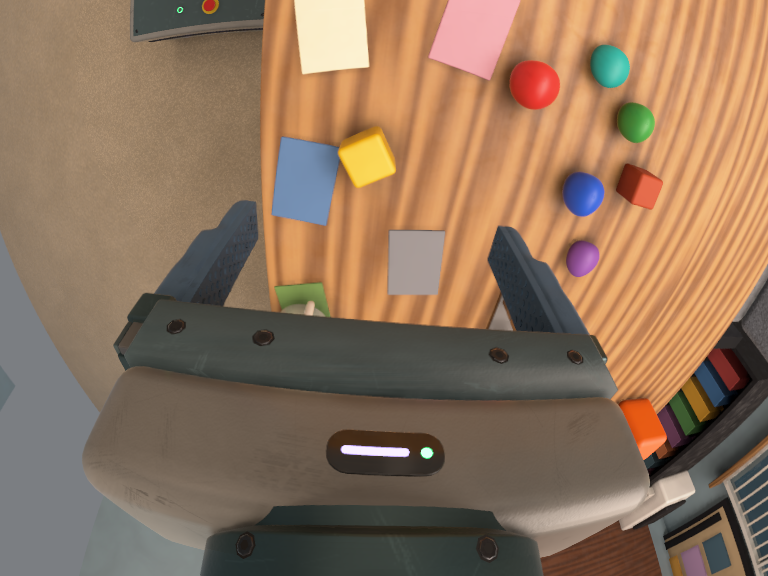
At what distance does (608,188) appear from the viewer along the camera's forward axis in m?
0.437

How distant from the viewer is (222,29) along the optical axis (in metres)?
0.686

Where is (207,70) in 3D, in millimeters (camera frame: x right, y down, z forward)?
(-585, -721, 934)

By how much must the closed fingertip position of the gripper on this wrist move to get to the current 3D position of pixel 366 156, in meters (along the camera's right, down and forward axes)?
(-0.016, -0.116, 0.209)

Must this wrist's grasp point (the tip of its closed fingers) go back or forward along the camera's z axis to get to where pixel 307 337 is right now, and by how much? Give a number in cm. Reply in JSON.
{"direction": "back", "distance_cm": 8.9}

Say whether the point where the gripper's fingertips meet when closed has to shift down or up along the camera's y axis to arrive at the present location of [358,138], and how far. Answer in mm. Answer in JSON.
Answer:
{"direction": "up", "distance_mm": 139}

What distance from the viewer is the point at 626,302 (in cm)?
56.9

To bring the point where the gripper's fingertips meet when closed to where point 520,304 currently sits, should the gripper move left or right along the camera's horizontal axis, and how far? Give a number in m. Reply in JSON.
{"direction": "right", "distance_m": 0.055}

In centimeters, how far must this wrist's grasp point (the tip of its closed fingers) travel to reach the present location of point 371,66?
29.6

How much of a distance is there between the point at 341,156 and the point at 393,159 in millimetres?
63

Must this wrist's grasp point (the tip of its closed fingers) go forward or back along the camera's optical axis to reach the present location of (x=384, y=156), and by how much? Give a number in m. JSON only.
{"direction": "forward", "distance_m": 0.209}

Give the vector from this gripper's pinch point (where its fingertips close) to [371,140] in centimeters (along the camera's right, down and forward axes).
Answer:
(-1.0, -13.1, 19.8)

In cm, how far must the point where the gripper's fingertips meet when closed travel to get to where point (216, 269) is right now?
7.5

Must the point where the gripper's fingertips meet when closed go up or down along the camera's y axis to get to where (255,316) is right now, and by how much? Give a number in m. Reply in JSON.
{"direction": "down", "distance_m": 0.033}

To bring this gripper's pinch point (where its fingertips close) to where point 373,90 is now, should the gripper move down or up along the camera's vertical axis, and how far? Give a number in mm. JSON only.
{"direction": "up", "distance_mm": 202}

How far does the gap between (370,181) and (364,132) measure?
0.199 ft

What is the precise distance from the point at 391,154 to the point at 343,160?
5.9 cm

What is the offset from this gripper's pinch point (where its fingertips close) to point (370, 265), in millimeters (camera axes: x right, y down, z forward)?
(-16, -6, 358)

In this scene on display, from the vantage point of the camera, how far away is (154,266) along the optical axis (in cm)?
140.4

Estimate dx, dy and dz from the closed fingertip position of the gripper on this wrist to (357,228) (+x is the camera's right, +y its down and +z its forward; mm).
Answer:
(-33, -54, 321)
